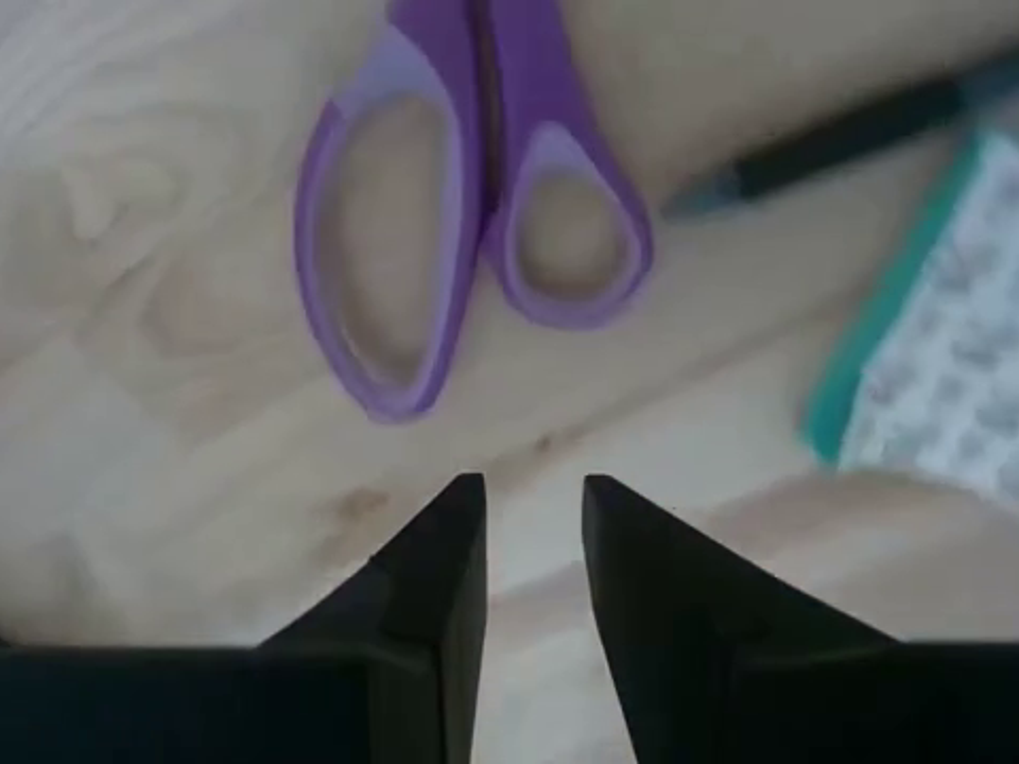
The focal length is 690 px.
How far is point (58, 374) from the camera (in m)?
0.179
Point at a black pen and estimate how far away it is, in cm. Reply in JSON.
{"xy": [947, 96], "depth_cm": 12.3}
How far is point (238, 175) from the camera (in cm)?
14.6
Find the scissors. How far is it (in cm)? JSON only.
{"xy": [423, 64], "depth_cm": 12.3}
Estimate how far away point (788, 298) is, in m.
0.155
